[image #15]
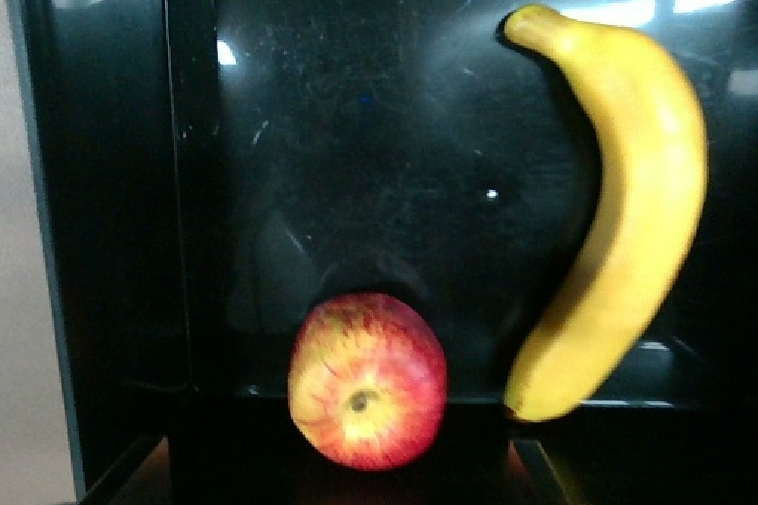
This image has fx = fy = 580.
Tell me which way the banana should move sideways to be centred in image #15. left
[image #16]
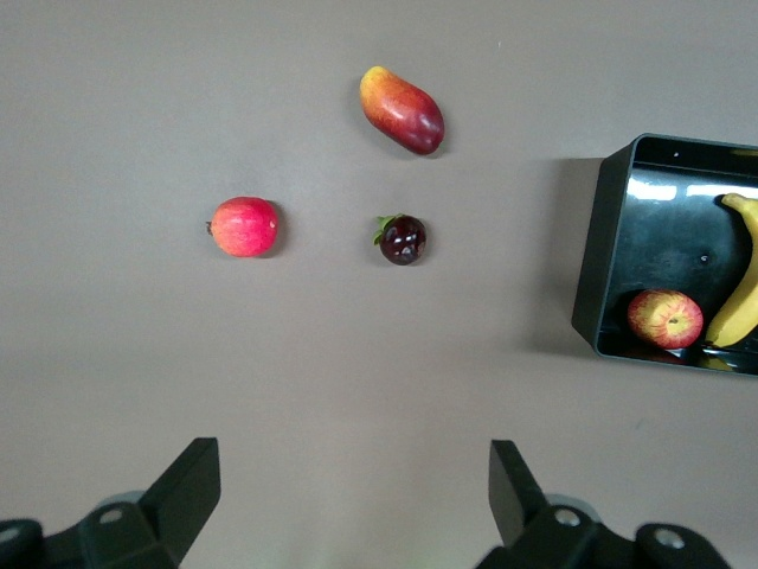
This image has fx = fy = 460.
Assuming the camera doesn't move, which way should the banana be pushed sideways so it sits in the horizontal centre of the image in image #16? left
